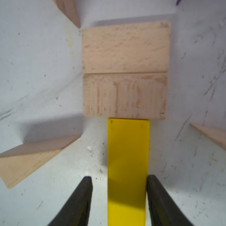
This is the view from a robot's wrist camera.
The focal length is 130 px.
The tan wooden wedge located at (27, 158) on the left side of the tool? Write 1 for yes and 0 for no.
1
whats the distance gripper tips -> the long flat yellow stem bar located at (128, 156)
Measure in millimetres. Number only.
22
